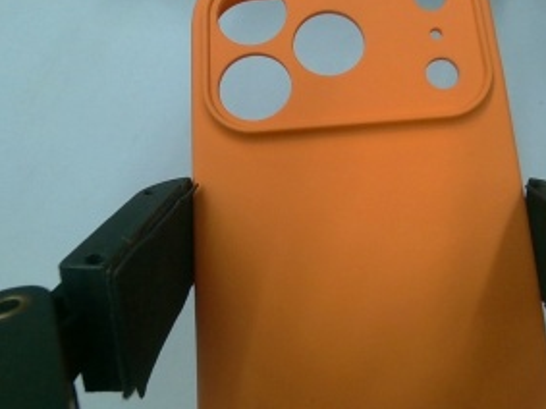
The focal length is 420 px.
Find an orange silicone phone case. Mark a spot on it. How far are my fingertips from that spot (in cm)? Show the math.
Where the fingertips would meet: pixel (348, 205), depth ≈ 11.4 cm
Orange silicone phone case: pixel (367, 294), depth ≈ 8.3 cm
Ahead = object depth - fingertip depth = 8.3 - 11.4 = -3.1 cm
Right of the fingertips ≈ 0.1 cm
Down from the fingertips ≈ 1.6 cm
Total distance = √(ahead² + right² + down²) = √((-3.1)² + 0.1² + 1.6²) = 3.5 cm
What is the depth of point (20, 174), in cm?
25.7
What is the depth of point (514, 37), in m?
0.224
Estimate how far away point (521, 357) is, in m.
0.081
